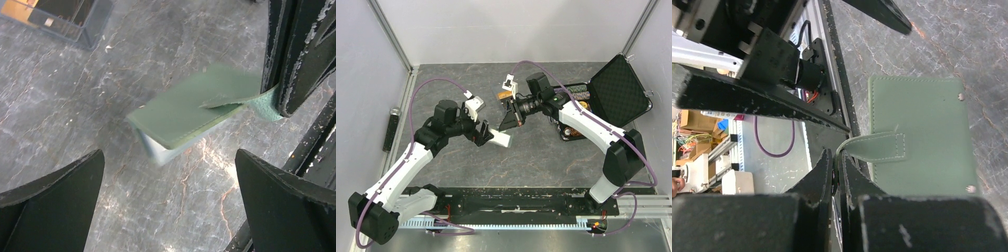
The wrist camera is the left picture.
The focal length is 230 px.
remaining end effector advance to the holder at pixel (182, 110) - 3.3 cm.
the holder at pixel (182, 110) lateral offset from jaws - 1.0 cm to the right.
